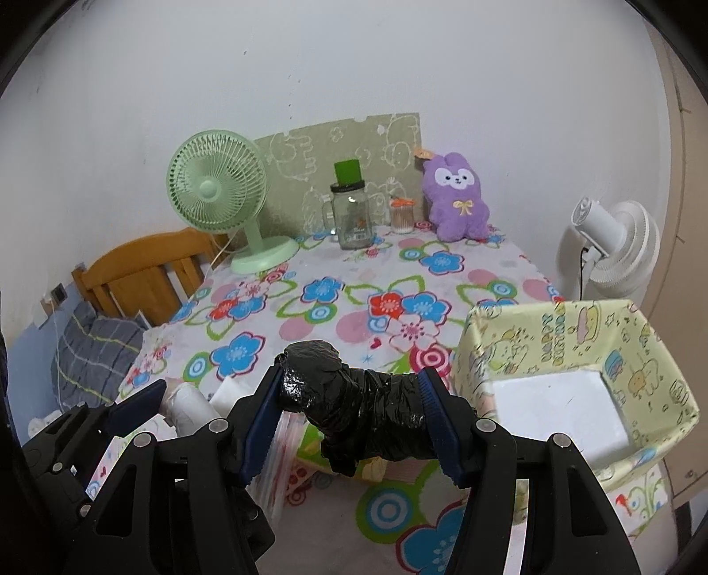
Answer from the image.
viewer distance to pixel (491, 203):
24.4 inches
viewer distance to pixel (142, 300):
32.6 inches
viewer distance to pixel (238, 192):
17.3 inches
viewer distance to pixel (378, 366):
11.9 inches
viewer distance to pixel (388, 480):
7.6 inches
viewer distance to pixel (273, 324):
15.8 inches
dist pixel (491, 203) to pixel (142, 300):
48.1 inches
